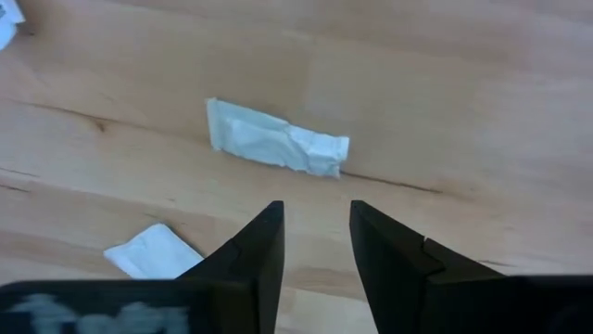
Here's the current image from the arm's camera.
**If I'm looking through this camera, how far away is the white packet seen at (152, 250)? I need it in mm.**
172 mm

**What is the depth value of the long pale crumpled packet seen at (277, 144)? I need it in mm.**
118 mm

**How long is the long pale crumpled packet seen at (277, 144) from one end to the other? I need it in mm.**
56 mm

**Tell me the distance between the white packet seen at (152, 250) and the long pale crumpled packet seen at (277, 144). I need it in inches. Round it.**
4 in

